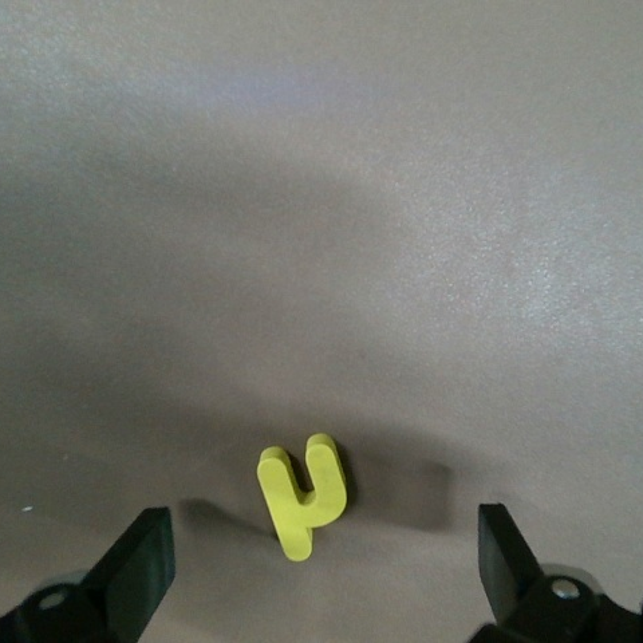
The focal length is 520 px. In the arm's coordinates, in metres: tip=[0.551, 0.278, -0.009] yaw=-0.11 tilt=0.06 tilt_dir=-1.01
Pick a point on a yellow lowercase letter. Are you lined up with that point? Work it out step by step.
Yellow lowercase letter: pixel (304, 498)
Where the gripper would land: (326, 512)
Offset right in the image: about -0.006 m
Offset up in the image: about 0.009 m
Image right, in the arm's axes = (cos(yaw), sin(yaw)) = (cos(-0.11), sin(-0.11)) = (0.994, -0.110)
Image up, in the arm's axes = (-sin(yaw), cos(yaw)) = (0.110, 0.994)
Move = offset right * image right + offset up * image up = -0.006 * (0.994, -0.110) + 0.009 * (0.110, 0.994) = (-0.005, 0.010) m
New position = tip + move = (0.551, 0.278) + (-0.005, 0.010) = (0.546, 0.288) m
Distance to move = sqrt((-0.005)^2 + 0.010^2) = 0.011 m
Lined up (within 0.02 m)? 0.011 < 0.02, so yes
